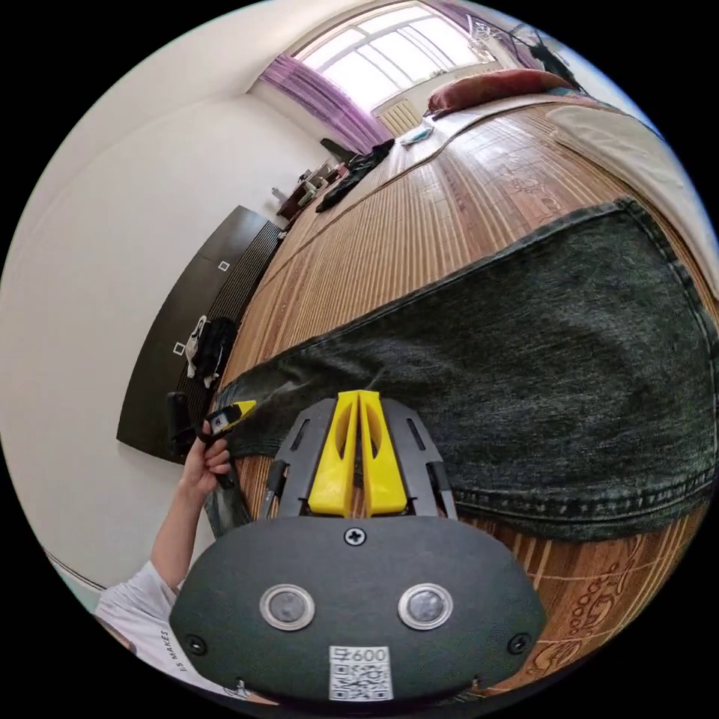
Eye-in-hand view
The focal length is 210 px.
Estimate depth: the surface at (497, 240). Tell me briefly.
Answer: Around 187 mm.
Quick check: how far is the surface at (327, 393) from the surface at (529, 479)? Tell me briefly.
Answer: 261 mm or so.
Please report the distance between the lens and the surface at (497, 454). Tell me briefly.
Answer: 128 mm from the camera.
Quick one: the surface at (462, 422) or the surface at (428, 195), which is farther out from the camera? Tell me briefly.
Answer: the surface at (428, 195)
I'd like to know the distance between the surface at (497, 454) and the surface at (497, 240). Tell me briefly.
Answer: Roughly 227 mm in a straight line.
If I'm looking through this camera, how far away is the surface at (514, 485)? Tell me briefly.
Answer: Around 109 mm.
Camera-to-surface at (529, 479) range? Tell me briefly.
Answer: About 102 mm from the camera.
